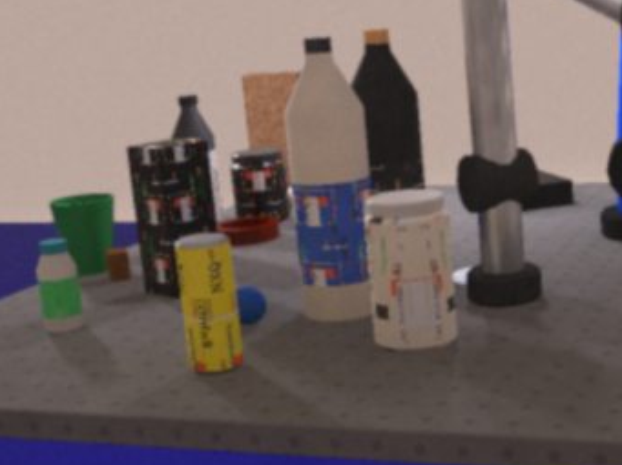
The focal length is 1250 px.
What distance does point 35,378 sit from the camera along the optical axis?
130.6 centimetres

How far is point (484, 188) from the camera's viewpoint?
135.8cm

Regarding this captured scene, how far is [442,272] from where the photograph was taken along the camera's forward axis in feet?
4.078

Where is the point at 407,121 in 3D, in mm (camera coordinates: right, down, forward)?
(114, -132, 1477)

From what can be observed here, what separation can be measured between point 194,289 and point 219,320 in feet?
0.129

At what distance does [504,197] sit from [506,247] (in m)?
0.057

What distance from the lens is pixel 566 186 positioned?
192.9 centimetres

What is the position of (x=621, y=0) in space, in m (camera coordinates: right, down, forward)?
(0.258, -0.194, 1.023)

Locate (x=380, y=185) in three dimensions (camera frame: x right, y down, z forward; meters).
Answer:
(0.082, -0.056, 1.484)

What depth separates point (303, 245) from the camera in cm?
140.4

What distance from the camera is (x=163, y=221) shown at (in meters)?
1.566

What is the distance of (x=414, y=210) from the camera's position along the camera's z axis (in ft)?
4.011

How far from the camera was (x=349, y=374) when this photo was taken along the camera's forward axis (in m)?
1.206

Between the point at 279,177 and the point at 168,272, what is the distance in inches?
18.47

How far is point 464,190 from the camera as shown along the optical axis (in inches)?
55.20
